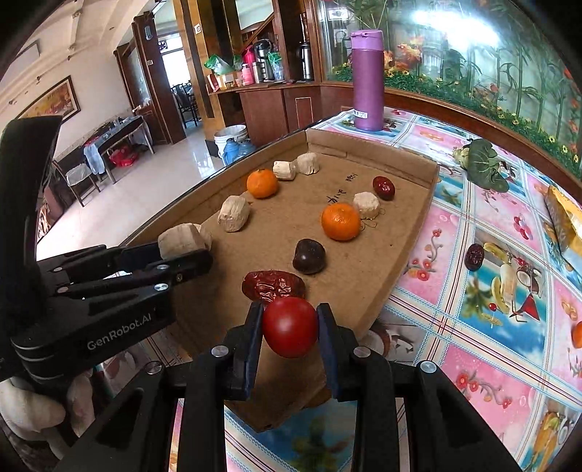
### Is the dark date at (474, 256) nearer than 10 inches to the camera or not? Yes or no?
Yes.

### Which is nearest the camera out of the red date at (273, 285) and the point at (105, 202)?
The red date at (273, 285).

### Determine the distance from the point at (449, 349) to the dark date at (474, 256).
About 3.5 inches.

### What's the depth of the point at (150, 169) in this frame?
About 97.3 inches.

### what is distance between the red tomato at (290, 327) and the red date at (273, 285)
About 1.8 inches.

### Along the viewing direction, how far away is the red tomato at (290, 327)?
About 4.0 inches.

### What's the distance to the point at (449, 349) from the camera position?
About 4.7 inches.

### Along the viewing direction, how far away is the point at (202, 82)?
About 60.5 inches.

